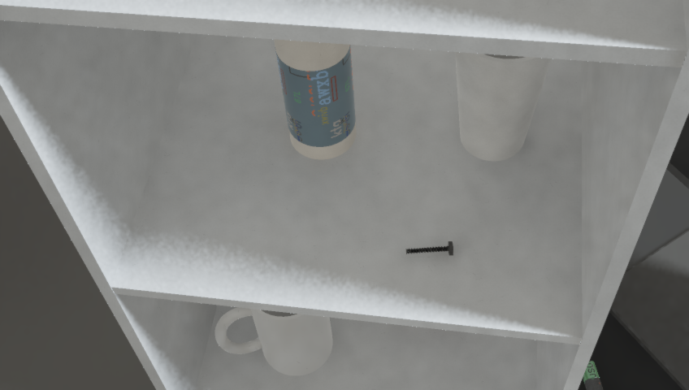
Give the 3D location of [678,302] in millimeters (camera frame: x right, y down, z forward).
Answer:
(319, 103, 856)

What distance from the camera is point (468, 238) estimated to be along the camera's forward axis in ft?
2.00

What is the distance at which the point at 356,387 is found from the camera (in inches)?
32.45

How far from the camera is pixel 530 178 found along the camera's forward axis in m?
0.64

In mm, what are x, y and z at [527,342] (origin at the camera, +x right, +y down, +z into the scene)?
(172, 139, 841)

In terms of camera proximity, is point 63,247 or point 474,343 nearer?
point 474,343

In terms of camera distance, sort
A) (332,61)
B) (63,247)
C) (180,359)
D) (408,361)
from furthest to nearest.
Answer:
(63,247)
(408,361)
(180,359)
(332,61)

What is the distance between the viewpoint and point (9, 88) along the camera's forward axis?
0.45 meters

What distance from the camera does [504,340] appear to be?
33.20 inches

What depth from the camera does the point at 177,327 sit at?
759 mm

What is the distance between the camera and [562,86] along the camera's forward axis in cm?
68.4

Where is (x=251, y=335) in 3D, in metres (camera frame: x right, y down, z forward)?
(-0.090, 0.136, 0.860)

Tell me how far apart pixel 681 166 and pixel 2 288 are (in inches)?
26.45

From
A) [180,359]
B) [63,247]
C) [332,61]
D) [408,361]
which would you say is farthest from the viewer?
[63,247]

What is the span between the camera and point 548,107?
2.207 feet

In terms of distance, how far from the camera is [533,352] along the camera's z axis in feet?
2.74

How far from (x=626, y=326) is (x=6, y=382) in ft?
1.95

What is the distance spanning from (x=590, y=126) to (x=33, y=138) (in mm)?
362

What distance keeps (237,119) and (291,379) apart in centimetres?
27.6

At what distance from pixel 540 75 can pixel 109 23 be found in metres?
0.29

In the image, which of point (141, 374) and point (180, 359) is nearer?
point (180, 359)

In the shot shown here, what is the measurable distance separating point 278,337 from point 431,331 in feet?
0.54
